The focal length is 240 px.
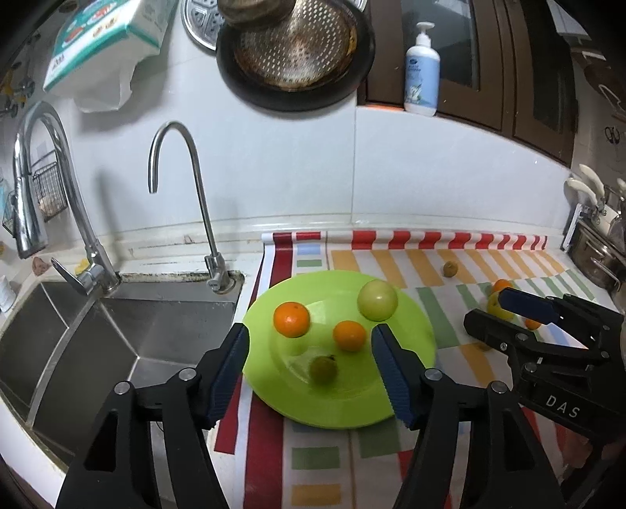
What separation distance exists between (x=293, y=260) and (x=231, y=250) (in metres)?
0.120

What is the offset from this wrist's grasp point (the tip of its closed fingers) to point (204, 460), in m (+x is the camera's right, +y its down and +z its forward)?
(-0.027, 0.015, -0.089)

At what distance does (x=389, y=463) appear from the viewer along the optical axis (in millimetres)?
147

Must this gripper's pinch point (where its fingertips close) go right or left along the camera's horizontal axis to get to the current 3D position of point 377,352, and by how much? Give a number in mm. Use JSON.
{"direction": "right", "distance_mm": 32}

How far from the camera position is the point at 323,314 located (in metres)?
0.296

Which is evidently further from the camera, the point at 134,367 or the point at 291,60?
the point at 134,367

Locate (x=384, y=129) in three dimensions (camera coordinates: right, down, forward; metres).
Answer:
(0.117, -0.217, 0.324)

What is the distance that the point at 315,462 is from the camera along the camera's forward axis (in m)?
0.154

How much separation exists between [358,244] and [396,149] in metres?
0.182

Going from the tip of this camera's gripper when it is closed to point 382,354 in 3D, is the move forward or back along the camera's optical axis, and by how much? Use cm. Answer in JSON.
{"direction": "back", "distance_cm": 3.1}

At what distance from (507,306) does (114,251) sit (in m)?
0.669

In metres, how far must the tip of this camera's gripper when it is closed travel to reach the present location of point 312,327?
0.154

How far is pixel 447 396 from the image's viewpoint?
6.1 centimetres

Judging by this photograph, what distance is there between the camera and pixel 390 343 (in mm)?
97

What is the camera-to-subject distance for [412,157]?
351 millimetres

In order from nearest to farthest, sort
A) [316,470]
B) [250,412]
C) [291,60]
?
[316,470] → [250,412] → [291,60]

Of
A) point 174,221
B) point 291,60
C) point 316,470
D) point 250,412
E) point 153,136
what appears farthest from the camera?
point 174,221

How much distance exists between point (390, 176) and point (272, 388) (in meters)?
0.359

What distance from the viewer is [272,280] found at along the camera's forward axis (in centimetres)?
36.2

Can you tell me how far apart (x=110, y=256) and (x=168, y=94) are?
382 mm

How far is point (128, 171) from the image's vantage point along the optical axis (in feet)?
1.097

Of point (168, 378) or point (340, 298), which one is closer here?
point (340, 298)

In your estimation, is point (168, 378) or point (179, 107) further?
point (168, 378)

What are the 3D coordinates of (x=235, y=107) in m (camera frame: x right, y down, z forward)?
(-0.115, -0.242, 0.297)

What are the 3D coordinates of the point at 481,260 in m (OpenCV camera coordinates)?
(0.342, -0.012, 0.394)

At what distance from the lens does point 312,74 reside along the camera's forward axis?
0.243 metres

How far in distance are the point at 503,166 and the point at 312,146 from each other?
1.295 feet
